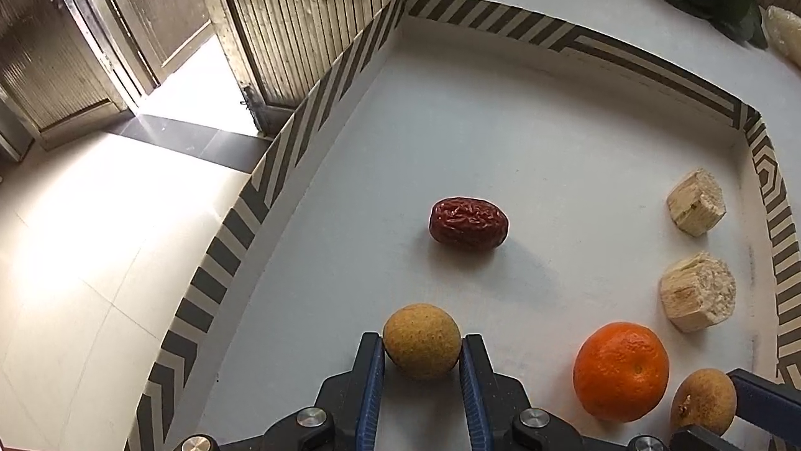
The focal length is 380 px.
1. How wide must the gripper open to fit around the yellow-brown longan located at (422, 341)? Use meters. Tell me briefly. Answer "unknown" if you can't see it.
Width-wise, the yellow-brown longan located at (422, 341) comes in at 0.024 m.
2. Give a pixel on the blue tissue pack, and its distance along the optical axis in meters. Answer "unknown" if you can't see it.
unknown
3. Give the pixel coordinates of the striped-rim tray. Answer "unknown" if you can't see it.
(325, 98)
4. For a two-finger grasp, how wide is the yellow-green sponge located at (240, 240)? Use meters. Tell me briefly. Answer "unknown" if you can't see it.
unknown
